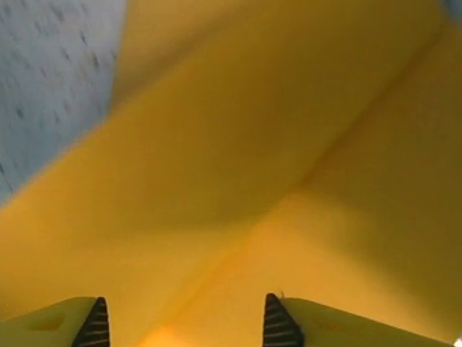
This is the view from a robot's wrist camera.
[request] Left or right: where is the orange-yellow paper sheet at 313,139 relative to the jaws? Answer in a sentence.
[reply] To reach the orange-yellow paper sheet at 313,139, the hand has to go right.
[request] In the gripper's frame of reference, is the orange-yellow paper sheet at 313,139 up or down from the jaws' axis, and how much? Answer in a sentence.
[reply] From the hand camera's perspective, the orange-yellow paper sheet at 313,139 is offset from the gripper centerline by 2.5 centimeters up.
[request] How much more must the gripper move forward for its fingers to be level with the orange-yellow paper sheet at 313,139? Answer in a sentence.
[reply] Depth-wise, along the approach, the orange-yellow paper sheet at 313,139 lies in front of the fingers by 2.3 centimeters.
